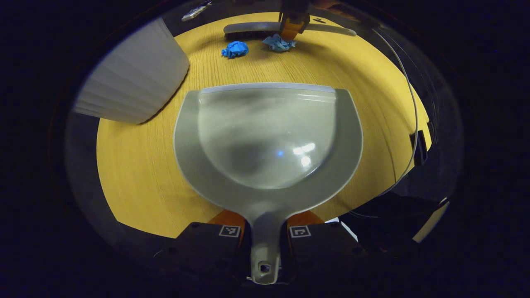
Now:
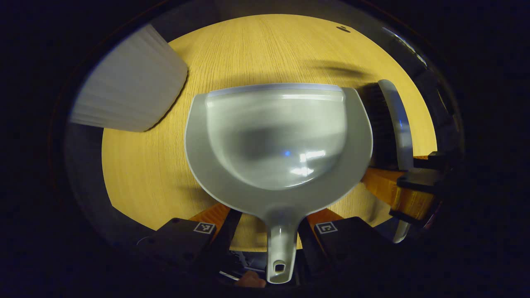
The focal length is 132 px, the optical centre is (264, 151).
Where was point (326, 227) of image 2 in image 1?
on the gripper
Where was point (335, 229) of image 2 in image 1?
on the gripper
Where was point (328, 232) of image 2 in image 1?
on the gripper
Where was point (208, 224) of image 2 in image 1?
on the gripper
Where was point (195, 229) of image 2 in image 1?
on the gripper
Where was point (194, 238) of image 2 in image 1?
on the gripper
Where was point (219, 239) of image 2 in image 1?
on the gripper
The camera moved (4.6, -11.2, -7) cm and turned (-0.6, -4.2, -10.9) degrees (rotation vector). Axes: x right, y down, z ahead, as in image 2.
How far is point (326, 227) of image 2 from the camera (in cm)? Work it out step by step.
Match in image 1: it moves with the camera, so can't triangulate
Depth ≈ 6.9 cm
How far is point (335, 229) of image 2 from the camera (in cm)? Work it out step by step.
Match in image 1: it moves with the camera, so can't triangulate
Depth ≈ 6.4 cm
